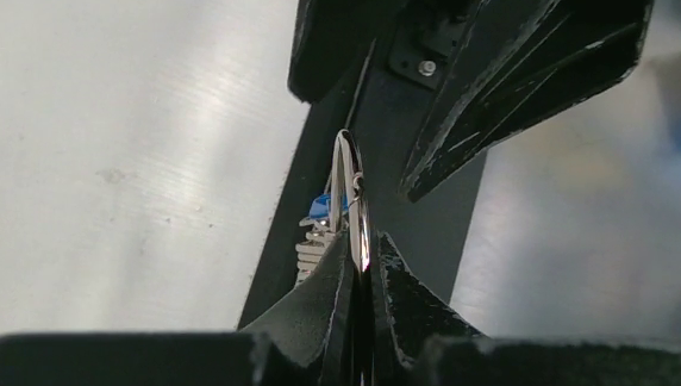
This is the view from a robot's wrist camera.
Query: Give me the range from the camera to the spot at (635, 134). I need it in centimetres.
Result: 53.1cm
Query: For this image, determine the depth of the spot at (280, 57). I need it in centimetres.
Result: 40.5cm
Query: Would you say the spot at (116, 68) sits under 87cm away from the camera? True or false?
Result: true
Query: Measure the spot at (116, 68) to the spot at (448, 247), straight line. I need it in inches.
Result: 11.4in
